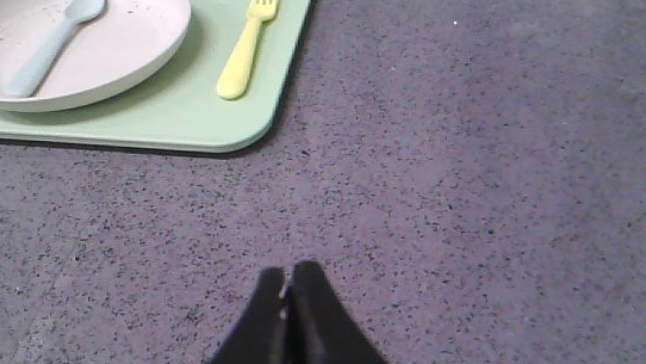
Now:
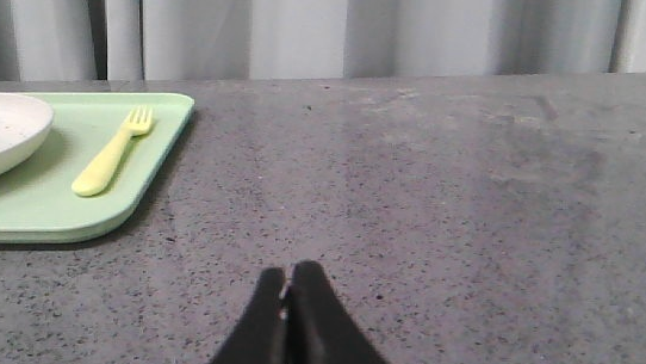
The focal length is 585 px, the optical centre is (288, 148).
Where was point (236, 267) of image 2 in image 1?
[363, 189]
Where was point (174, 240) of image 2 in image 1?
[308, 154]
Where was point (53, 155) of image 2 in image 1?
[192, 45]
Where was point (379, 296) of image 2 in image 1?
[491, 231]
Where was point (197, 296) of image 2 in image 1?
[331, 217]
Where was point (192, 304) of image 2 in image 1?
[328, 225]
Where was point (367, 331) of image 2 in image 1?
[478, 267]
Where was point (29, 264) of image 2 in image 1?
[193, 171]
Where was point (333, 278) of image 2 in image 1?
[450, 208]
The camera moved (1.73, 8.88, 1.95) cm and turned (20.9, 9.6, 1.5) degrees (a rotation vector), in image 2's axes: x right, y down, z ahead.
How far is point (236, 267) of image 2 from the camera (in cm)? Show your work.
Match in image 1: (363, 189)
Lens distortion: small
Corrected for the turn = (363, 189) rotated by (-20.9, -9.6, -1.5) degrees = (270, 418)
Disparity in y = 418 - 267 = 151 px
Pixels from centre = 418 - 148 = 270 px
Depth = (focal length · move down - pixels from centre · move ahead) / disparity = (585 · 8.88 - 270 · 1.95) / 151 = (5194.8 - 526.5) / 151 = 4668.3 / 151 = 30.9 cm
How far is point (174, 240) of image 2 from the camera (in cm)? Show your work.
Match in image 1: (308, 154)
Lens distortion: small
Corrected for the turn = (308, 154) rotated by (-20.9, -9.6, -1.5) degrees = (209, 381)
Disparity in y = 381 - 240 = 141 px
Pixels from centre = 381 - 148 = 233 px
Depth = (focal length · move down - pixels from centre · move ahead) / disparity = (585 · 8.88 - 233 · 1.95) / 141 = (5194.8 - 454.35) / 141 = 4740.45 / 141 = 33.6 cm
